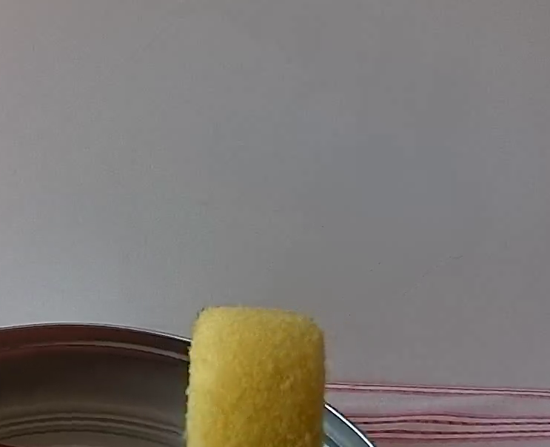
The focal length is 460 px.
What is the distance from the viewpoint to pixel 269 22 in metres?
0.283

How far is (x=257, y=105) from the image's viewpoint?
29.7 cm

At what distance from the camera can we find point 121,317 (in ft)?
1.055

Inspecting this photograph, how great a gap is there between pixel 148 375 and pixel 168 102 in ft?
0.576

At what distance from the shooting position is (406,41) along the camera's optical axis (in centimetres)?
29.6

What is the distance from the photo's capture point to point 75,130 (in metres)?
0.285

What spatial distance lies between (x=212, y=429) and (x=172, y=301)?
0.853ft

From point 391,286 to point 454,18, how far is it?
0.213 m

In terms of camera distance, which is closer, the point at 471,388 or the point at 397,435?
the point at 397,435

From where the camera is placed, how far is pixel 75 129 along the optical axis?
285 mm

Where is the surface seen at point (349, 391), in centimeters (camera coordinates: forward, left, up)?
(34.2, -6.1, -13.1)

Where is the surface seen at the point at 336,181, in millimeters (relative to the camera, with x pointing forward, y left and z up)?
(317, -42, 30)

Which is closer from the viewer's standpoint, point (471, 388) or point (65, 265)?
point (65, 265)

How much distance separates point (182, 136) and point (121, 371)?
159 millimetres

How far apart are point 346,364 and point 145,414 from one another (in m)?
0.199

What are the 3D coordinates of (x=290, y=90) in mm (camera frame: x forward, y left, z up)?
(297, -11, 90)

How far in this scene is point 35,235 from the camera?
298 mm

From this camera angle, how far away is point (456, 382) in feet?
1.231

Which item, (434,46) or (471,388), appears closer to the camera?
(434,46)

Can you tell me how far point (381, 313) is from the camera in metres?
0.348

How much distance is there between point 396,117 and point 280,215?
0.108m
